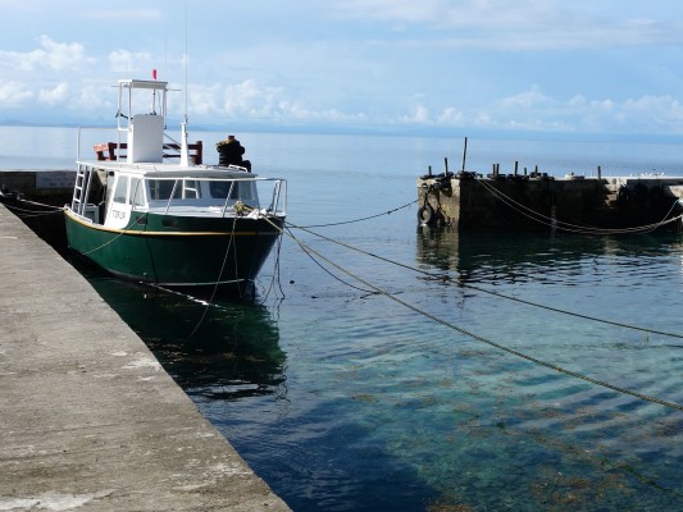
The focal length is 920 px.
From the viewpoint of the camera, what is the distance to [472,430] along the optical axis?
12.3 m

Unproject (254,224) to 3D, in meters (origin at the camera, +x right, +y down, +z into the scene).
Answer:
(-1.98, -0.74, 21.69)

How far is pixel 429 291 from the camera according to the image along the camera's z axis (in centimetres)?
2473

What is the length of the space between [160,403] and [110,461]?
1145 millimetres

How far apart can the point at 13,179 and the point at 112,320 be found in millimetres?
24143

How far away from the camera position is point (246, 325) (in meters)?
20.0

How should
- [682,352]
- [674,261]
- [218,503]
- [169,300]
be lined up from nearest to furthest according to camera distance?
1. [218,503]
2. [682,352]
3. [169,300]
4. [674,261]

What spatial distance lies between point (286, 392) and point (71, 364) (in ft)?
22.0

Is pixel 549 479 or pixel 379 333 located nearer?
pixel 549 479

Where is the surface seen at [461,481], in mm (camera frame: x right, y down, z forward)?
(1382, 2577, 10493)

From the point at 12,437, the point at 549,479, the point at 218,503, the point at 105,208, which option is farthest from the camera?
the point at 105,208

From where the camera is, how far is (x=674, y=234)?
40832 mm

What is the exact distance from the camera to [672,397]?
13.8 meters

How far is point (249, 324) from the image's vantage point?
66.1 feet

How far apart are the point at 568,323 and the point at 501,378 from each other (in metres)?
5.39

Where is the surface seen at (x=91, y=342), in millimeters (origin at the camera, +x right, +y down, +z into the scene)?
(-2298, 796, 8978)

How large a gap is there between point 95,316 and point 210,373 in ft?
20.6

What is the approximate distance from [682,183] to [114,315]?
4035cm

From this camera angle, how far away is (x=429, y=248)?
34.4 metres

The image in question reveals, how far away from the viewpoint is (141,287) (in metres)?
23.6

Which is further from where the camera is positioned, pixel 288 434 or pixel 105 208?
pixel 105 208

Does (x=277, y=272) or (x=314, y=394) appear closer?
(x=314, y=394)

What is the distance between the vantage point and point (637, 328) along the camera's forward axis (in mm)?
17935
